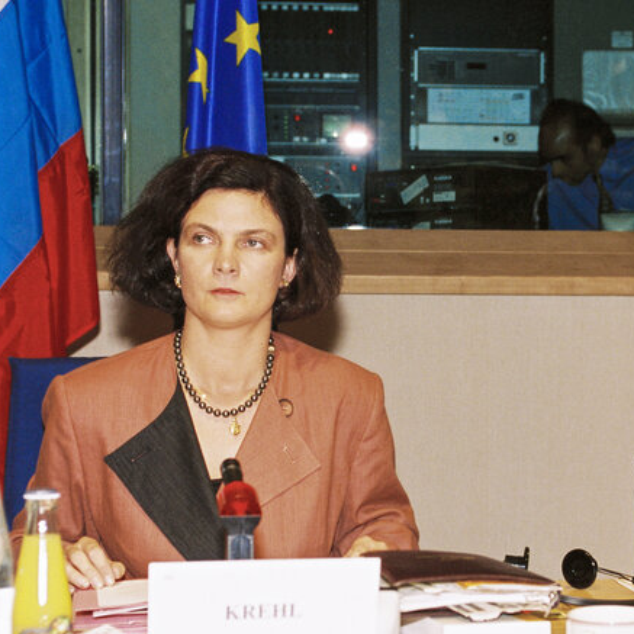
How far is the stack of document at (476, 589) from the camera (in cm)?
271.6
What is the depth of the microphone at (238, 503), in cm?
250.1
